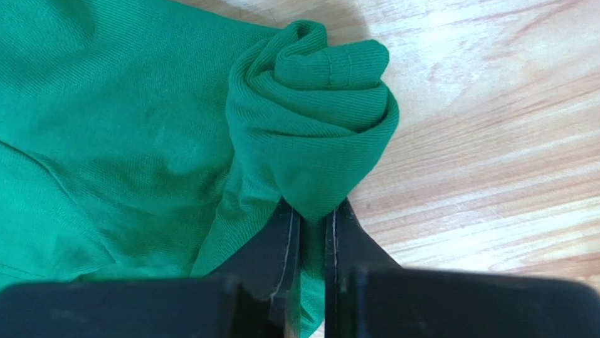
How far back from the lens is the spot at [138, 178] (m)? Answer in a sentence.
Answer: The spot at [138, 178] appears at a camera distance of 0.158 metres.
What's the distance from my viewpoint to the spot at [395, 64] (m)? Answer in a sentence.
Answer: The spot at [395, 64] lies at roughly 0.138 metres from the camera.
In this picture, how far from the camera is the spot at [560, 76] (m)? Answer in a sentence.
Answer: From the lens, the spot at [560, 76] is about 0.136 metres away.
